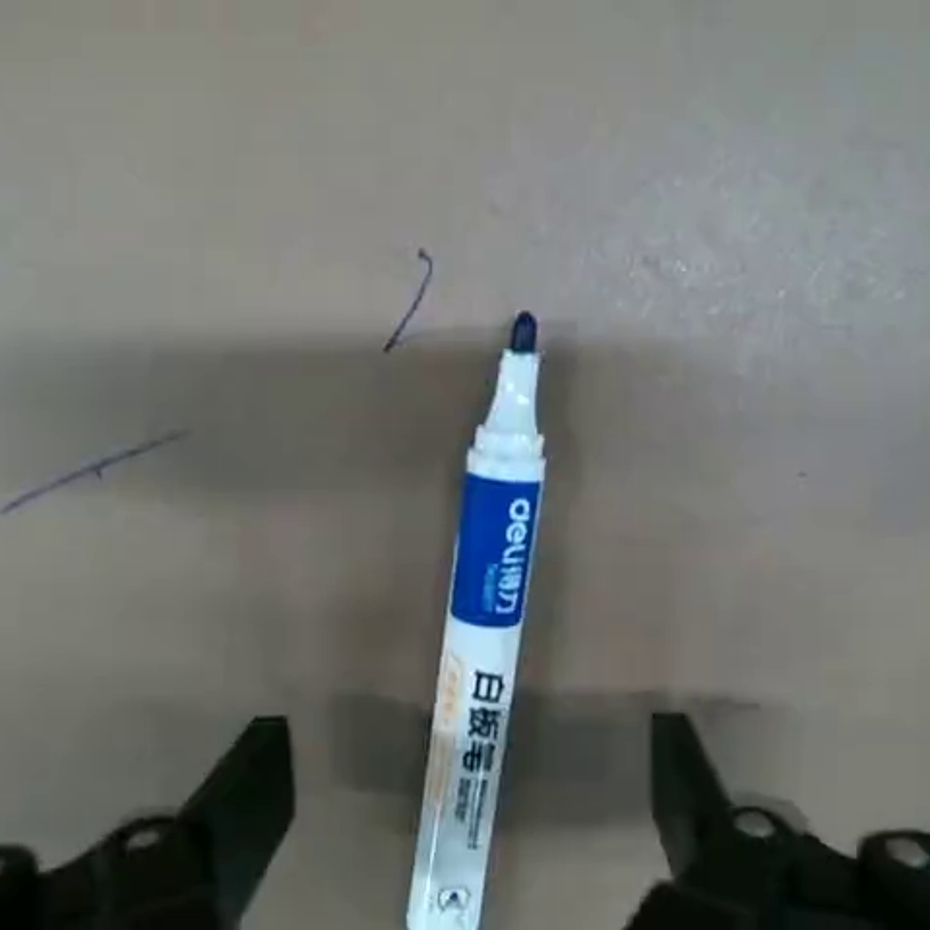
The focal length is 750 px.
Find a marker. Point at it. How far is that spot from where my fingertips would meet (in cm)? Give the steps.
Where the fingertips would meet: at (476, 731), depth ≈ 15.6 cm
Marker: at (496, 541), depth ≈ 13.8 cm
Ahead = object depth − fingertip depth = 13.8 − 15.6 = -1.8 cm
Right of the fingertips ≈ 0.5 cm
Down from the fingertips ≈ -4.1 cm
Total distance = √(ahead² + right² + down²) = √((-1.8)² + 0.5² + (-4.1)²) = 4.5 cm
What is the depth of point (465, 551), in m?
0.140
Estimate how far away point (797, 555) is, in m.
0.149
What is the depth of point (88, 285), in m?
0.147
